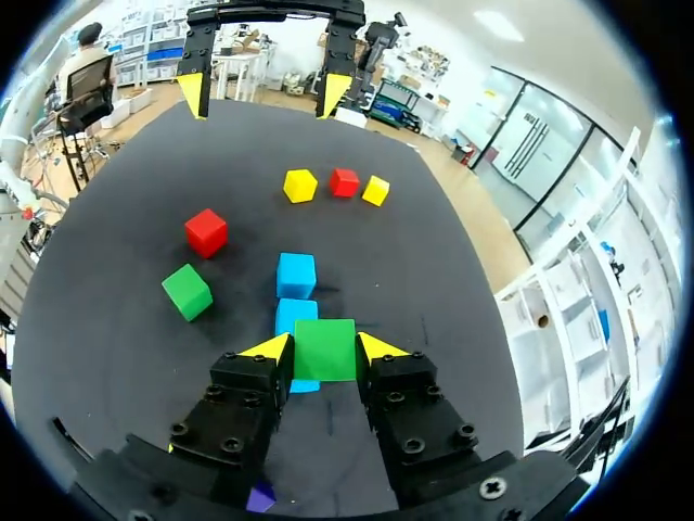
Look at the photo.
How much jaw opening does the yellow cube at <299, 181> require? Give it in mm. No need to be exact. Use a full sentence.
The estimated width of the yellow cube at <299, 181> is 42 mm.

